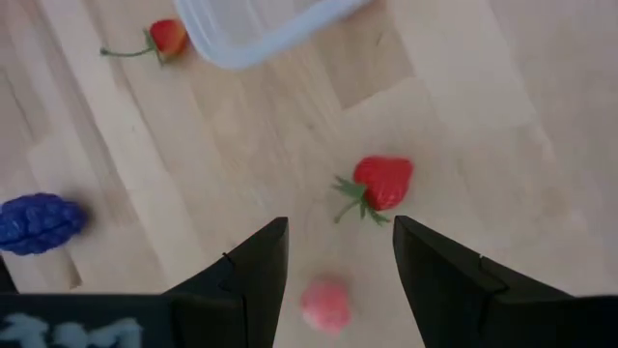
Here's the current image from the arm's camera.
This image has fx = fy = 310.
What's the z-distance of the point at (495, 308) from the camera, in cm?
approx. 5.4 cm
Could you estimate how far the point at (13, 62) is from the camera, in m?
approx. 0.271 m
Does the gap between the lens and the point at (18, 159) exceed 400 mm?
no
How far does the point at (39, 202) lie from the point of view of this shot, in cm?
approx. 24.1 cm
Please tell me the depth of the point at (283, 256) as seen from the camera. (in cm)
approx. 9.2 cm
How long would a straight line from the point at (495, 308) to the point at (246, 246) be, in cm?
approx. 5.5 cm
